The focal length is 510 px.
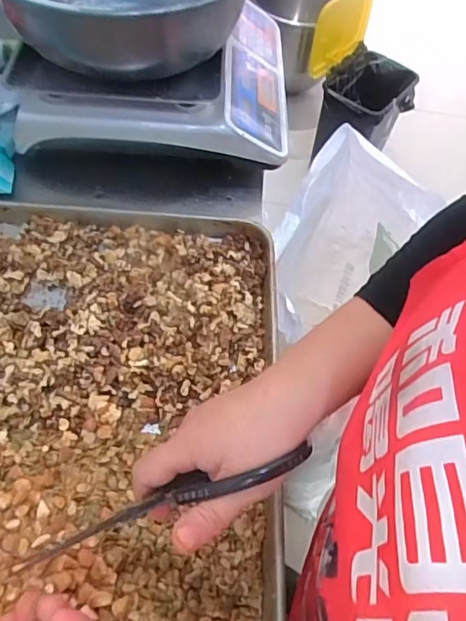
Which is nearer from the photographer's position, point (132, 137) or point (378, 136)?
point (132, 137)

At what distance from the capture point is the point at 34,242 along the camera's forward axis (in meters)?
0.57

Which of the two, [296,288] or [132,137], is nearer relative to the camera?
[132,137]

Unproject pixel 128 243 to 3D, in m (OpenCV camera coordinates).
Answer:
(-0.117, -0.076, 0.576)

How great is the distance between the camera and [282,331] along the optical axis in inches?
26.66

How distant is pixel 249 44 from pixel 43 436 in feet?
1.84

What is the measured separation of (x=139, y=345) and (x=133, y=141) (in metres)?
0.25

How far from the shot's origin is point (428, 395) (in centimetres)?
20.1

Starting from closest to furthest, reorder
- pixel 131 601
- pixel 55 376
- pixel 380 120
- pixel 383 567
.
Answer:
pixel 383 567
pixel 131 601
pixel 55 376
pixel 380 120

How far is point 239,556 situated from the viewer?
436mm

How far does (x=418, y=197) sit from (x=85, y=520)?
1.898 feet

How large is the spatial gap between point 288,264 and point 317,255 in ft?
0.21

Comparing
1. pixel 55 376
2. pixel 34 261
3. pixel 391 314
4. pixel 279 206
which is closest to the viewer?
pixel 391 314

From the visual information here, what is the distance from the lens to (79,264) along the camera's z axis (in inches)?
21.90

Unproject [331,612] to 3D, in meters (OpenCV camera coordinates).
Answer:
(0.050, 0.149, 0.273)

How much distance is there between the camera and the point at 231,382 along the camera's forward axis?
0.51 metres

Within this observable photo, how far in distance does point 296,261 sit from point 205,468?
0.76 metres

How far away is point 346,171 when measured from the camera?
0.82 m

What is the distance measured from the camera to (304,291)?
1.15 meters

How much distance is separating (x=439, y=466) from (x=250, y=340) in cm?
34.7

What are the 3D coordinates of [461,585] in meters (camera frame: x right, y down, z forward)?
(0.073, 0.087, 0.171)

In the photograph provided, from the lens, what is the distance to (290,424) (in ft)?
1.08

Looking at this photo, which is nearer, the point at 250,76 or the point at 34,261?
the point at 34,261
